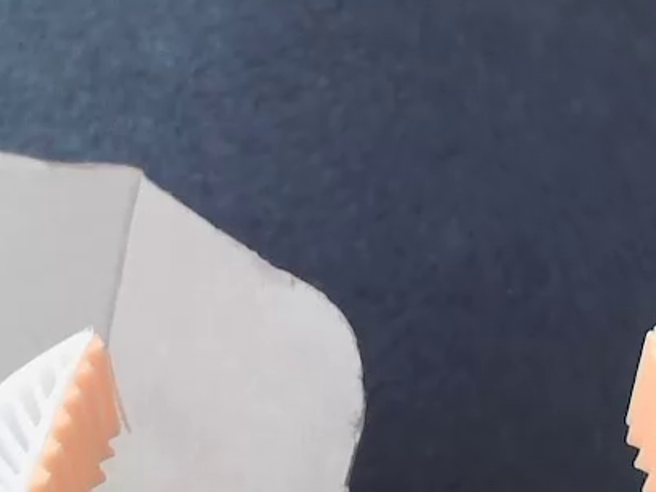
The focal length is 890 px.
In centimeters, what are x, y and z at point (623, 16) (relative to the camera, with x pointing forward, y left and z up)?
(39.9, -14.3, 11.1)

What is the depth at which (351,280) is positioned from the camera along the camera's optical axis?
13.46 inches

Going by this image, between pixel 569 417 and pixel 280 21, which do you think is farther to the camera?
pixel 280 21

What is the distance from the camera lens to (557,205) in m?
0.349

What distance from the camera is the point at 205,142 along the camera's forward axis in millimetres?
387

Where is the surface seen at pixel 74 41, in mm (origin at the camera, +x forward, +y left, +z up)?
(435, 133, 106)

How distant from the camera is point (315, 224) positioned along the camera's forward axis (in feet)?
1.173

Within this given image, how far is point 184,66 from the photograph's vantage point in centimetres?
41.3

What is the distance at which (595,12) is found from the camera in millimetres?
402

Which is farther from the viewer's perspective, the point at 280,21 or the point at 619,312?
the point at 280,21

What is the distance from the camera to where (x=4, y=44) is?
443mm

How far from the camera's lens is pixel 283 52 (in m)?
0.410

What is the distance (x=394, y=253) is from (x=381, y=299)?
21 millimetres

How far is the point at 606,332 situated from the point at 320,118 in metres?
0.155

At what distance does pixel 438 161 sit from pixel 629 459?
14.8cm

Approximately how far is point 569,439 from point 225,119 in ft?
0.670

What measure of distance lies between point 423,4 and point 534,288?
162mm

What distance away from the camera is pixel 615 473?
0.945ft

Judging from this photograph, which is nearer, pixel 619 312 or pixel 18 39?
pixel 619 312

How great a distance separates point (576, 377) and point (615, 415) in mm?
21

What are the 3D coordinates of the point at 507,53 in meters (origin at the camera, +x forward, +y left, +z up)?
(0.393, -0.082, 0.088)
